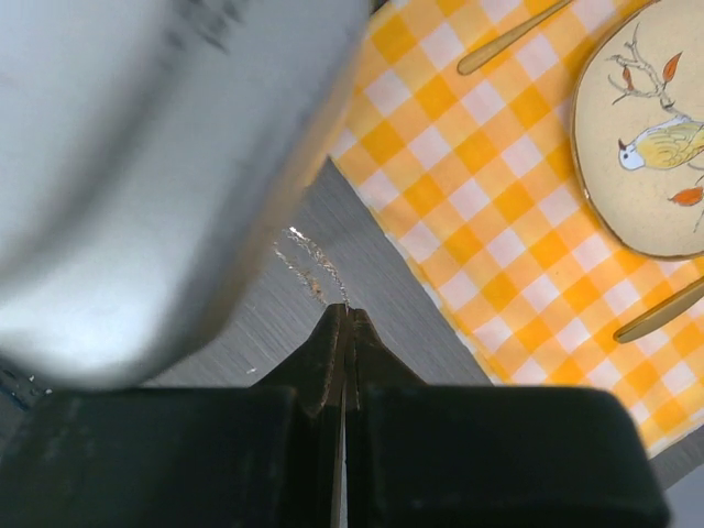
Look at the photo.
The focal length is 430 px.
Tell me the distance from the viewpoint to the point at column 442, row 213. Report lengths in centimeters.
33.5 cm or so.
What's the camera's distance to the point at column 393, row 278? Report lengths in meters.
It's 0.347 m away.
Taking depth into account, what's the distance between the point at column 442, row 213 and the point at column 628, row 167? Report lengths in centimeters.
approx 15.0 cm
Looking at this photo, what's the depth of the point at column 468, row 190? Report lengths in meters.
Looks like 0.333 m.
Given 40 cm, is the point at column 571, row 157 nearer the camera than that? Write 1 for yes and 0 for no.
1
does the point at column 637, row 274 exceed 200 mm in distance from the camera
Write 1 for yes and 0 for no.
1
